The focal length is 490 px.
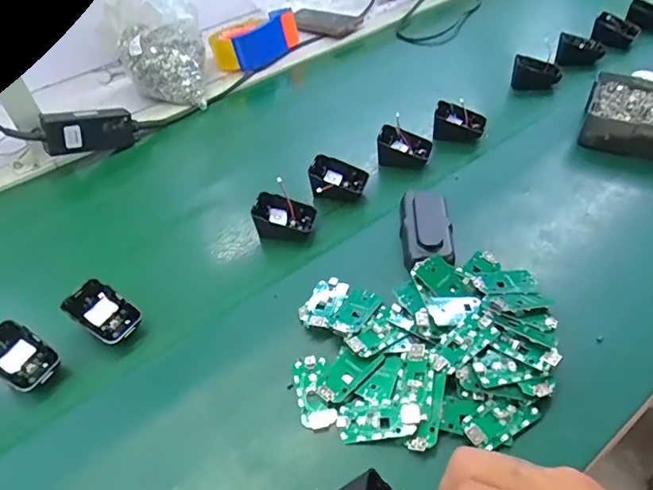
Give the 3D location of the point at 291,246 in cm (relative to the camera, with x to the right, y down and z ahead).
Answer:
(-3.9, 0.2, 55.4)

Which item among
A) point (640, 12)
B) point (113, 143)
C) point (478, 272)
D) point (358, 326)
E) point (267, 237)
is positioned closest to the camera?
point (358, 326)

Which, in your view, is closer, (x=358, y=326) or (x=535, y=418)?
(x=535, y=418)

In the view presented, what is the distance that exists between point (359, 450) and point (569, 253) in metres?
0.295

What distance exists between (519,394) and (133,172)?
589 mm

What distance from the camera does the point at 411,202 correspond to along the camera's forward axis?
21.08 inches

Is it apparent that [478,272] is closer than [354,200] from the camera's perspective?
Yes

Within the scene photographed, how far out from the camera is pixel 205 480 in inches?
14.89

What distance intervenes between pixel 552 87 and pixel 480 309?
0.456 metres

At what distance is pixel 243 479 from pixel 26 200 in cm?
53.5

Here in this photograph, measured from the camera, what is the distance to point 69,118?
0.668m

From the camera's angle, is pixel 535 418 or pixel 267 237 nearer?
pixel 535 418

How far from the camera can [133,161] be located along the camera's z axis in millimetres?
724

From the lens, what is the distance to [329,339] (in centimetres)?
44.9

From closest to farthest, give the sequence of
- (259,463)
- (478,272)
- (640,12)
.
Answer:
(259,463) < (478,272) < (640,12)

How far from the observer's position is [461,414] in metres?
0.390

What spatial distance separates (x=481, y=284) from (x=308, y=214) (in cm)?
20.4

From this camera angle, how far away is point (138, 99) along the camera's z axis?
0.847 m

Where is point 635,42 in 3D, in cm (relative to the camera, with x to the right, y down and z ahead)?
(51.9, -34.0, 82.5)

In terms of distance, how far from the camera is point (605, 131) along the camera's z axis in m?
0.601

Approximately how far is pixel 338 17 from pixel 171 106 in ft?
1.456

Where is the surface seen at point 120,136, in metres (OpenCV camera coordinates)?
(-0.296, -0.156, 0.705)

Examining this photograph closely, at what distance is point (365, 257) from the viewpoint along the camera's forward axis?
1.746ft
